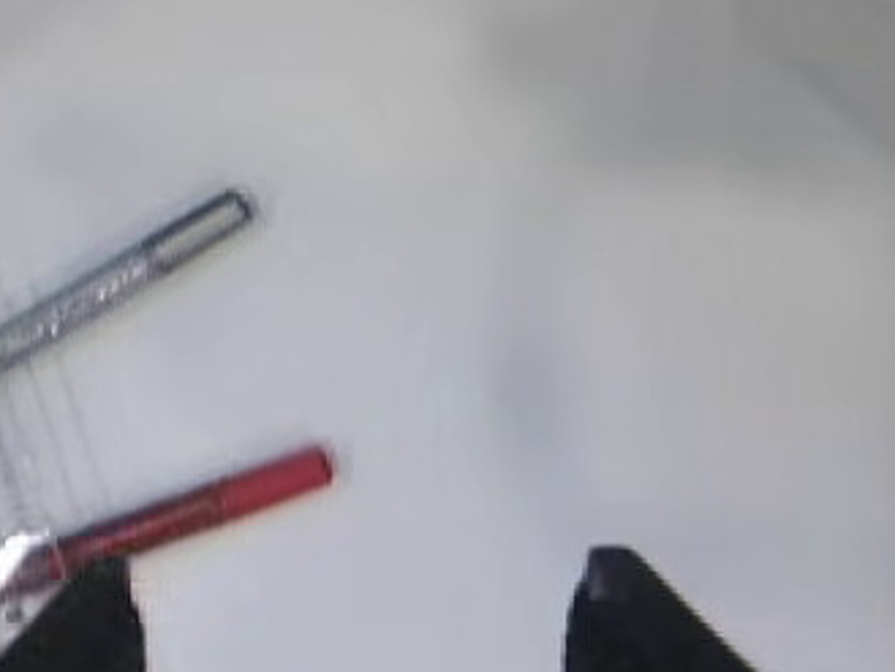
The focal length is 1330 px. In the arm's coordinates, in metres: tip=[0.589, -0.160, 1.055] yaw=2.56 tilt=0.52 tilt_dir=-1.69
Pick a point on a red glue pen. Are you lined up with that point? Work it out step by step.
Red glue pen: at (167, 521)
Going straight down, the gripper lands at: (559, 428)
Error right in the image ≈ -0.114 m
Error up in the image ≈ -0.027 m
Image right, in the arm's axes = (cos(yaw), sin(yaw)) = (cos(2.56), sin(2.56)) = (-0.836, 0.549)
Image up, in the arm's axes = (-sin(yaw), cos(yaw)) = (-0.549, -0.836)
Move = error right * image right + error up * image up = -0.114 * (-0.836, 0.549) + (-0.027) * (-0.549, -0.836) = (0.110, -0.040) m
Goal = tip + move = (0.589, -0.160) + (0.110, -0.040) = (0.699, -0.200) m
Distance to move = sqrt(0.110^2 + (-0.040)^2) = 0.117 m
Lined up (within 0.02 m)? 0.117 >= 0.02, so no
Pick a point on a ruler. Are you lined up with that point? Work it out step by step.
Ruler: at (6, 423)
Going straight down, the gripper lands at: (559, 428)
Error right in the image ≈ -0.172 m
Error up in the image ≈ 0.001 m
Image right, in the arm's axes = (cos(yaw), sin(yaw)) = (cos(2.56), sin(2.56)) = (-0.836, 0.549)
Image up, in the arm's axes = (-sin(yaw), cos(yaw)) = (-0.549, -0.836)
Move = error right * image right + error up * image up = -0.172 * (-0.836, 0.549) + 0.001 * (-0.549, -0.836) = (0.143, -0.095) m
Goal = tip + move = (0.589, -0.160) + (0.143, -0.095) = (0.732, -0.255) m
Distance to move = sqrt(0.143^2 + (-0.095)^2) = 0.172 m
Lined up (within 0.02 m)? 0.172 >= 0.02, so no
